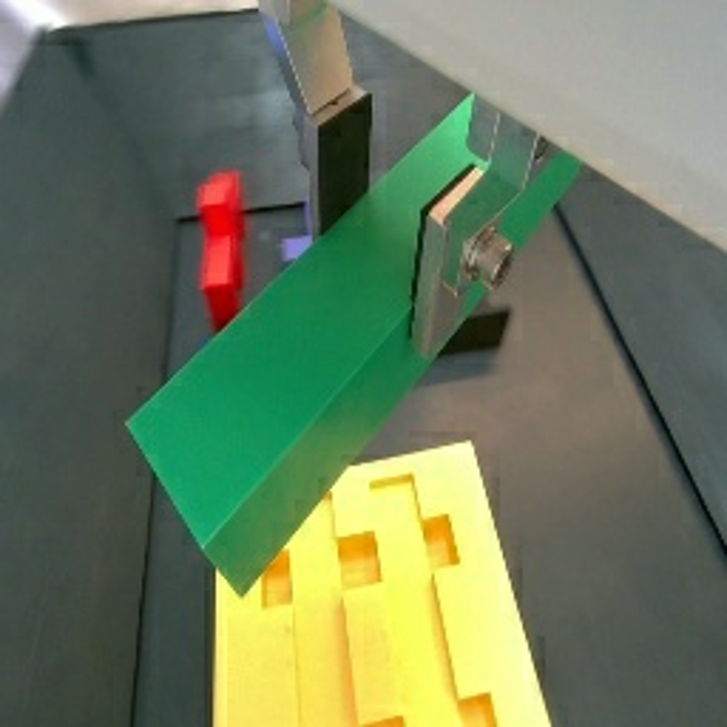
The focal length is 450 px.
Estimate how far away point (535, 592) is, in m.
0.396
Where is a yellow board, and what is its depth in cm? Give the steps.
Location: (393, 603)
Endpoints: (217, 585), (509, 585)
Span in pixels = 509 - 217 = 292 px
Physical span ~ 22.9 cm
Depth = focal length * physical span / span in pixels = 450 * 22.9 / 292 = 35.3 cm
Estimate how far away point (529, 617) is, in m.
0.387
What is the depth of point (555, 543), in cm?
41.6
